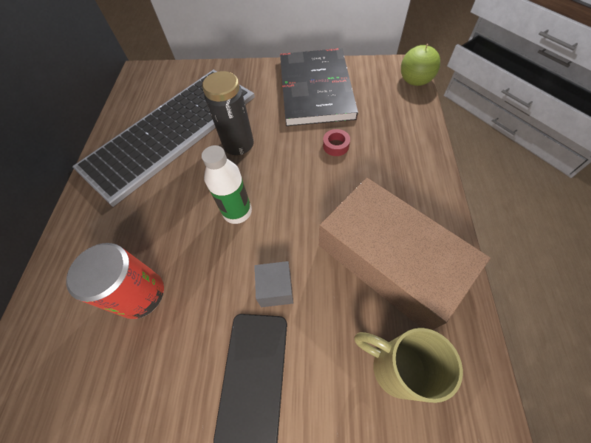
Which one is closer up, the keyboard at (150, 144) or the can at (114, 281)?
Answer:
the can
For this image, determine the depth of the jar at (228, 112). A rough figure will do.
Answer:
49 cm
How far away from the viewer does the bottle at (226, 185) sit? A rough figure will do.
Answer:
42 cm
Range to point (220, 180)? A rough figure will do.
Answer:
42 cm
